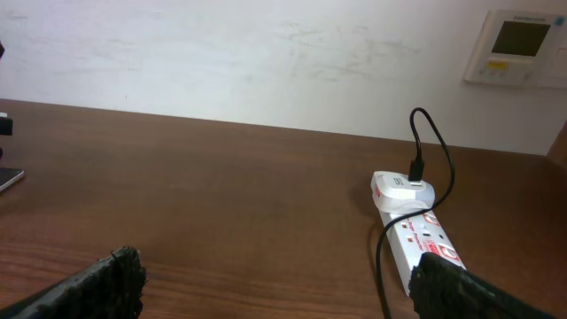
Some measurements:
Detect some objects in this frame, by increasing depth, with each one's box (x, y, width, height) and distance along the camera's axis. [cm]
white power strip: [371, 172, 94, 123]; 34.6 cm
white wall thermostat: [464, 11, 101, 76]; 51.5 cm

